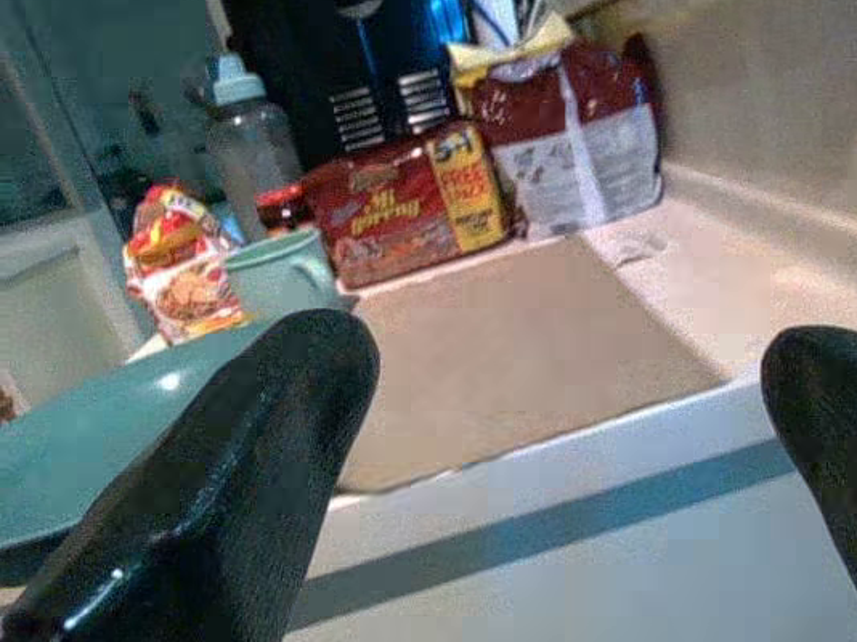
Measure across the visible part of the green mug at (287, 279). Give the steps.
Physical size ≈ 7.5 cm
Edges: (237, 293), (330, 268)
Size in pixels = √((330 - 237)² + (293 - 268)²) = 96 px
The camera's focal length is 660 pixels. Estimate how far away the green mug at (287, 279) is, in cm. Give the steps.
Distance from the camera = focal length · physical size / size in pixels = 660 · 7.5 / 96 = 51.6 cm
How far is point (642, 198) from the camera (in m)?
0.630
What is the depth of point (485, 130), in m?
0.623
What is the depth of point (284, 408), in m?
0.073
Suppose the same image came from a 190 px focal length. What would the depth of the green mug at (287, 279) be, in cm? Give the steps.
Distance from the camera = focal length · physical size / size in pixels = 190 · 7.5 / 96 = 14.8 cm
